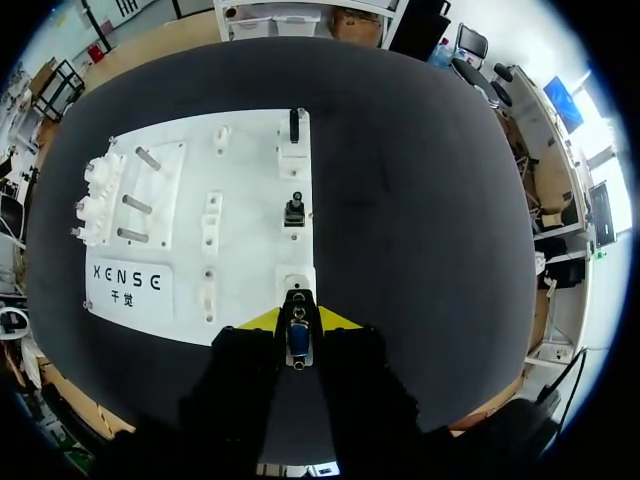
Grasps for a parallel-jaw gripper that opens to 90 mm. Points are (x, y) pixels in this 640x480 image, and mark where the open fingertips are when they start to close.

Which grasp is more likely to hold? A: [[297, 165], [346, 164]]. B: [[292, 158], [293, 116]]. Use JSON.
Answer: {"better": "B", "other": "finger_hits_object"}

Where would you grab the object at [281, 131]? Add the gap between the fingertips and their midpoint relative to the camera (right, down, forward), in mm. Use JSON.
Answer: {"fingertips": [[273, 154], [314, 122]], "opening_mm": 55, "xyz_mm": [-12, -90, 182]}

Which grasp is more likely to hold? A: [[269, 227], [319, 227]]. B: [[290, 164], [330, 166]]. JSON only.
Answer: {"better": "A", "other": "misses"}

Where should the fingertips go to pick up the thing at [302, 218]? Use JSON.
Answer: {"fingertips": [[273, 214], [316, 217]]}

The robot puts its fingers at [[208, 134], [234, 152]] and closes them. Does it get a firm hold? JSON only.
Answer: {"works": true}

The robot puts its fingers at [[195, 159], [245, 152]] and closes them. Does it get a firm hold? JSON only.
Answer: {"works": false, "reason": "misses"}

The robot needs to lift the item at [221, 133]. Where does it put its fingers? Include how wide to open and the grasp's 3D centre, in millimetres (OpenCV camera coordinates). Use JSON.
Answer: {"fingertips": [[208, 141], [237, 140]], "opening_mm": 34, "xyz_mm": [-91, -99, 197]}

